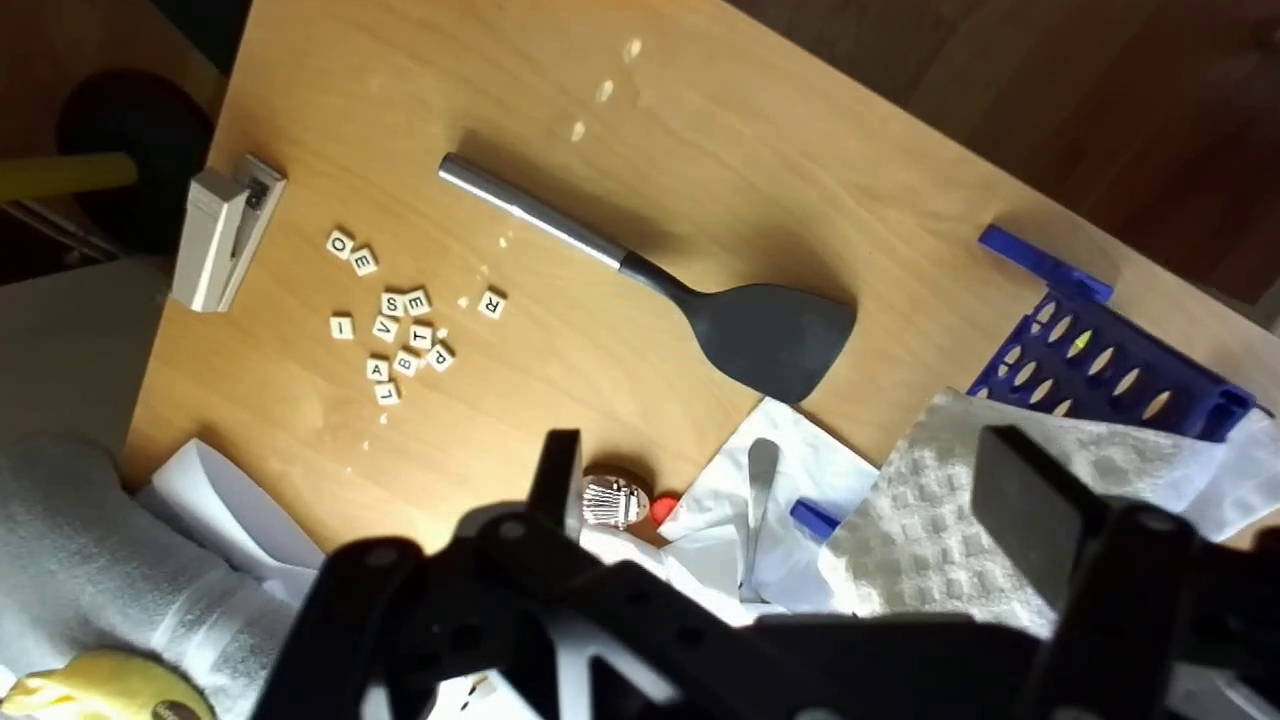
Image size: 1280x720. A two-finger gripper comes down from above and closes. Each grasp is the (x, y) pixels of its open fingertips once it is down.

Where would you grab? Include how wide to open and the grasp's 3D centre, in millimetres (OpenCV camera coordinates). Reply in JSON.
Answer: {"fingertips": [[180, 206], [262, 263]], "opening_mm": 80, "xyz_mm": [-350, -110, 608]}

